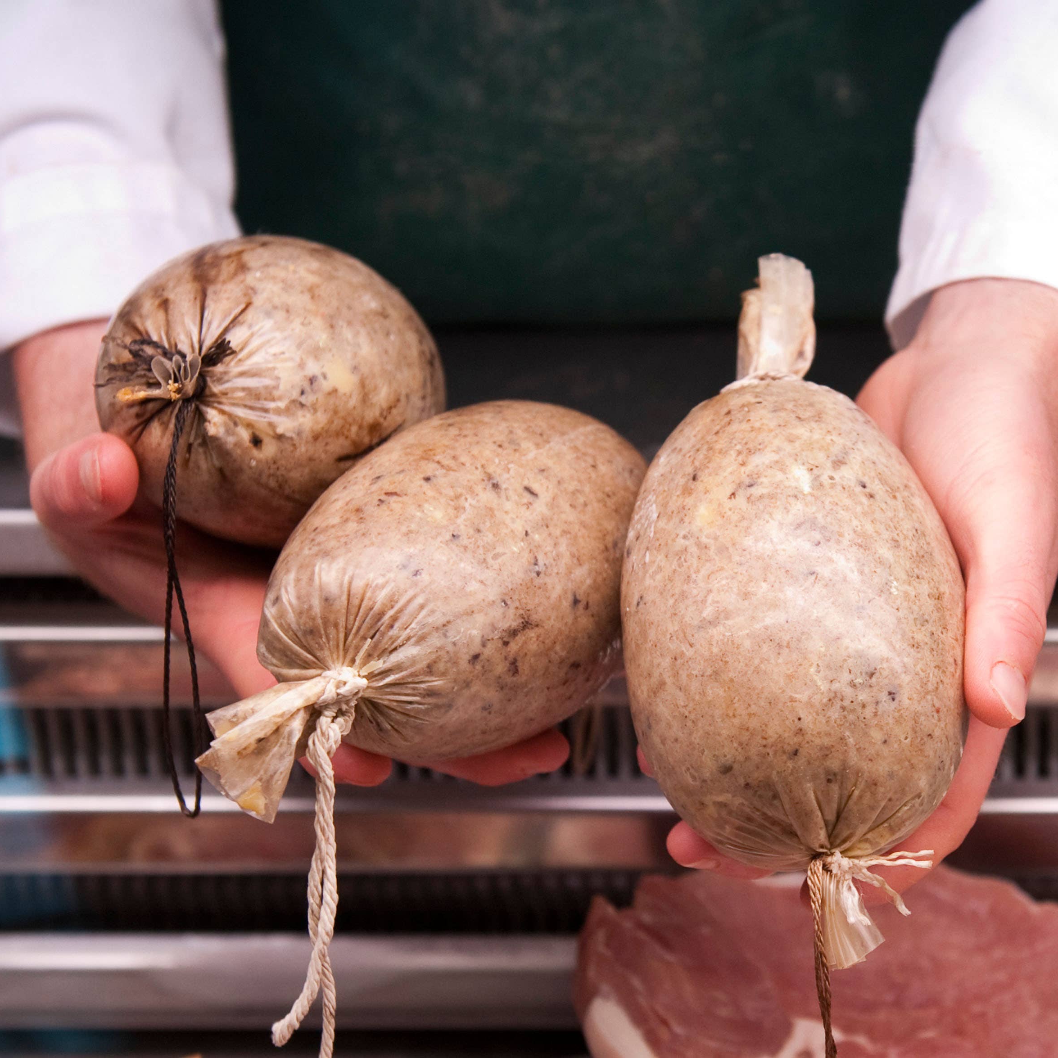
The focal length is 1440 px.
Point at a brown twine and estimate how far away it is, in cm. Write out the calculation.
Pixel: (174, 392)
Opposite edges: (174, 349), (188, 816)
Apparent size = sqrt((188 - 174)^2 + (816 - 349)^2) = 467 px
Real size: about 15.4 cm
Distance = focal length * real size / apparent size = 1440 * 15.4 / 467 = 47.5 cm
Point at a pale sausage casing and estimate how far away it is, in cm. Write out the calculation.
Pixel: (794, 617)
Opposite edges: (761, 265), (833, 960)
Apparent size = sqrt((833 - 761)^2 + (960 - 265)^2) = 699 px
Real size: about 20.2 cm
Distance = focal length * real size / apparent size = 1440 * 20.2 / 699 = 41.6 cm
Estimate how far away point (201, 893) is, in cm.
68.0
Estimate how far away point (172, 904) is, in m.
0.678
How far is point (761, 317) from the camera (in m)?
0.513
